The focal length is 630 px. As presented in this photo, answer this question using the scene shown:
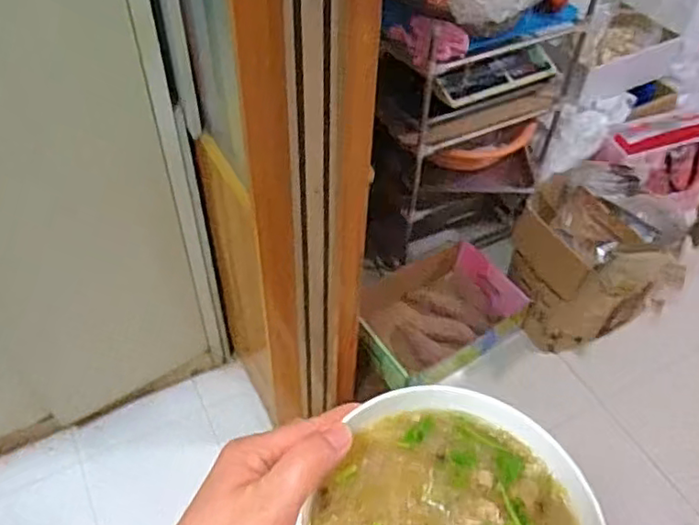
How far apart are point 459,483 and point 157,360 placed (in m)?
1.283

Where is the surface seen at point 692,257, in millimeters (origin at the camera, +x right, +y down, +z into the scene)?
(817, -12, 1493)

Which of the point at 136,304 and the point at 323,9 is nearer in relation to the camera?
the point at 323,9

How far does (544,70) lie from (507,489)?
136.5 cm

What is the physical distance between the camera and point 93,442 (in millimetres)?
1499

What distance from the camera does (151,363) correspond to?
1.496 meters

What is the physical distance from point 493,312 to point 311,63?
107.9 centimetres

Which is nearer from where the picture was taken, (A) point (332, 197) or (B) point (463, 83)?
(A) point (332, 197)

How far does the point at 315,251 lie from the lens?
3.512 ft

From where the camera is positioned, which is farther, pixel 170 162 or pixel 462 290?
pixel 462 290

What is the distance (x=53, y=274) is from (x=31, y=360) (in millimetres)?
220

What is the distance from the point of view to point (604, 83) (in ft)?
6.029

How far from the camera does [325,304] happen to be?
118.7 cm

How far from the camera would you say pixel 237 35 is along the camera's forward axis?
73.9 cm

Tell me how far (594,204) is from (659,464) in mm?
640

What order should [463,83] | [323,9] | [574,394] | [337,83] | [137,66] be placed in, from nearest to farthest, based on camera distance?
1. [323,9]
2. [337,83]
3. [137,66]
4. [463,83]
5. [574,394]

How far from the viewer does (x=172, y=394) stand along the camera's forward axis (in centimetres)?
156.6

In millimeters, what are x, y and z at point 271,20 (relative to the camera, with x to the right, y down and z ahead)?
(-92, -286, 740)

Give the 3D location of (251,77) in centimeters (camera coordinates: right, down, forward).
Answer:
(-12.2, -23.1, 78.3)

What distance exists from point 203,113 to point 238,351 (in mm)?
743

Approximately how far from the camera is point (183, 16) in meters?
0.943

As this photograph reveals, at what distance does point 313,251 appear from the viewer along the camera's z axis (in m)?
1.070

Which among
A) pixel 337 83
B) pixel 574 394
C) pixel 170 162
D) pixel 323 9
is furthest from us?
pixel 574 394
